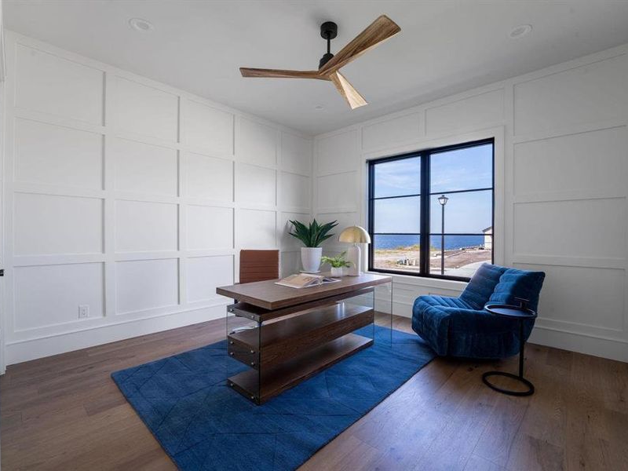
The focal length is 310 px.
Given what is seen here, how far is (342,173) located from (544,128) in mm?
2723

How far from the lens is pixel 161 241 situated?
146 inches

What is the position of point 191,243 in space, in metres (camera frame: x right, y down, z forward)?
(-1.56, 0.11, 3.98)

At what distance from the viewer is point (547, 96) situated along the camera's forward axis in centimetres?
323

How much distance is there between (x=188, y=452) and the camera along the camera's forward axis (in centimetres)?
168

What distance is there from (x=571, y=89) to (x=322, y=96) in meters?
2.66

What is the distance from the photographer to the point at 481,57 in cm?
306

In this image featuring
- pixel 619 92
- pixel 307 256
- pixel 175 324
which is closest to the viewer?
pixel 619 92

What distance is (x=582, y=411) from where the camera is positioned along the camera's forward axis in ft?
6.75

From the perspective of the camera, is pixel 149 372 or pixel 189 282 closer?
pixel 149 372

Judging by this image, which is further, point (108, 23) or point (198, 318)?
point (198, 318)

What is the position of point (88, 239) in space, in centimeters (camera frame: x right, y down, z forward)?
(-230, 4, 318)

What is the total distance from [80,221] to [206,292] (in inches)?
63.4

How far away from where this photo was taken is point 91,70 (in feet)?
10.4

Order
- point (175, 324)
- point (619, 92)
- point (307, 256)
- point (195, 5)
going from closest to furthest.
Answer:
1. point (195, 5)
2. point (619, 92)
3. point (175, 324)
4. point (307, 256)

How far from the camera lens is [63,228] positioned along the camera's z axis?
3.04 metres

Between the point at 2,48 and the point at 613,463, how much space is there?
15.7 feet

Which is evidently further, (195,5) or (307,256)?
(307,256)

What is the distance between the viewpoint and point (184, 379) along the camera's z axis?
8.12 ft

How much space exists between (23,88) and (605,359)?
19.3ft

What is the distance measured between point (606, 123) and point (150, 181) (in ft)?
15.6

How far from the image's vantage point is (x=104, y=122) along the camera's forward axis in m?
3.26

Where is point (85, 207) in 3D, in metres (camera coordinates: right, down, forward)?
(-2.32, -0.28, 3.15)
